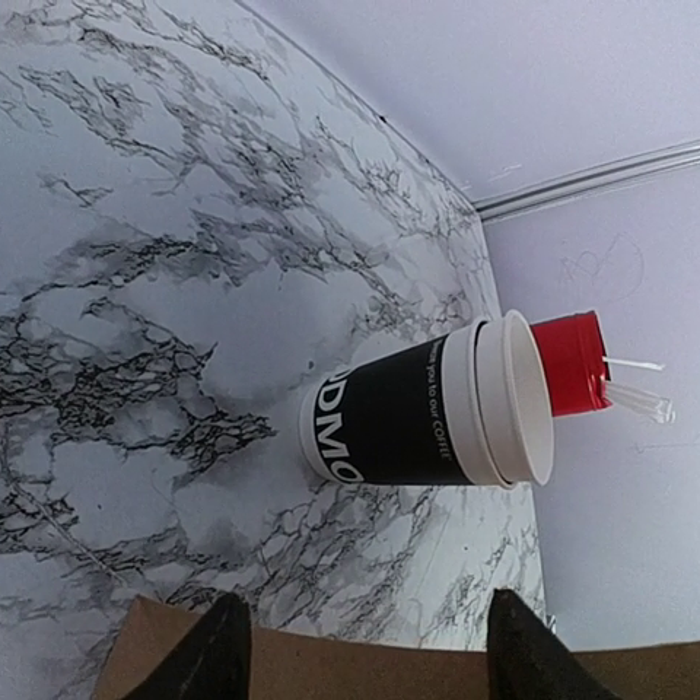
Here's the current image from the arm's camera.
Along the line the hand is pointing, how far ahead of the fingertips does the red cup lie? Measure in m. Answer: 0.37
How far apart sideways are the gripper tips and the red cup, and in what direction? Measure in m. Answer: 0.21 right
